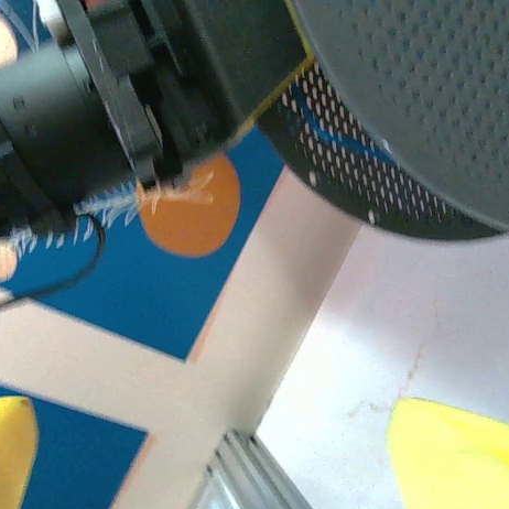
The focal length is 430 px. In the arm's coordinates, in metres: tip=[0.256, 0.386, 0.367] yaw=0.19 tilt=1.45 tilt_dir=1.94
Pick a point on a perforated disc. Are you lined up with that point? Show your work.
Perforated disc: pixel (448, 79)
Where the gripper would land if lowered vertically: right of the image
Error right in the image ≈ 0.077 m, ignoring height (the point only appears left of the landing spot because of the viewpoint)
Error up in the image ≈ 0.064 m
Image right, in the arm's axes = (cos(yaw), sin(yaw)) = (cos(0.19), sin(0.19)) = (0.982, 0.189)
Image up, in the arm's axes = (-sin(yaw), cos(yaw)) = (-0.189, 0.982)
Move = error right × image right + error up × image up = 0.077 × (0.982, 0.189) + 0.064 × (-0.189, 0.982) = (0.064, 0.077) m
Goal = tip + move = (0.256, 0.386) + (0.064, 0.077) = (0.320, 0.463) m
Length of the move = √(0.064² + 0.077²) = 0.100 m
Lined up (within 0.02 m)? 0.100 ≥ 0.02, so no
